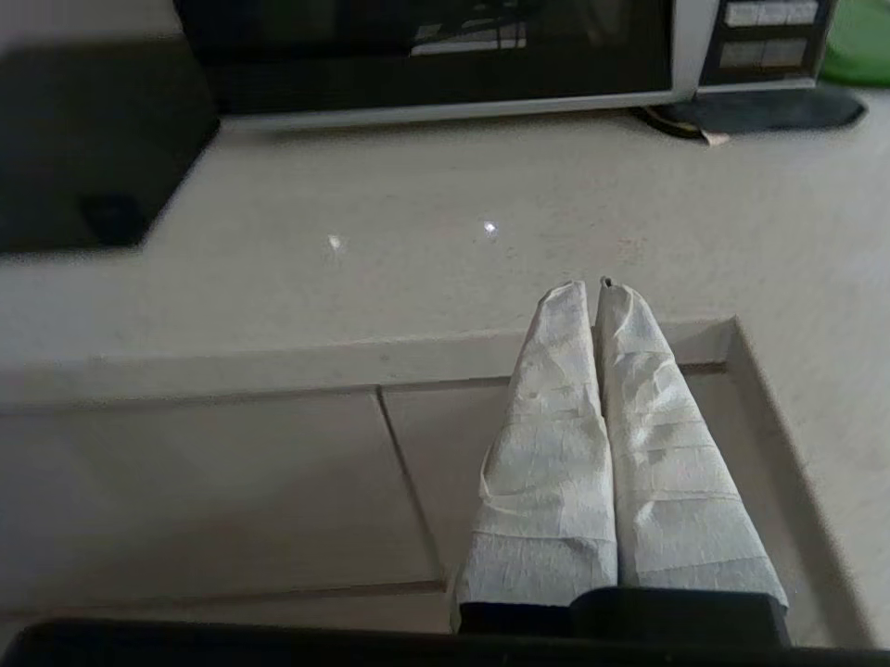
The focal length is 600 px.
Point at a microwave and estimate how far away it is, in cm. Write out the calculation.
Location: (311, 63)
Edges: (199, 63), (819, 63)
Apparent size = 819 - 199 = 620 px
Real size: about 47.7 cm
Depth = focal length * real size / apparent size = 600 * 47.7 / 620 = 46.2 cm
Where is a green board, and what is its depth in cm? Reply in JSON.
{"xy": [884, 52], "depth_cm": 54.3}
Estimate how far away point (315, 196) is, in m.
0.443
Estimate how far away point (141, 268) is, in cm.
39.0
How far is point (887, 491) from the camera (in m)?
0.267
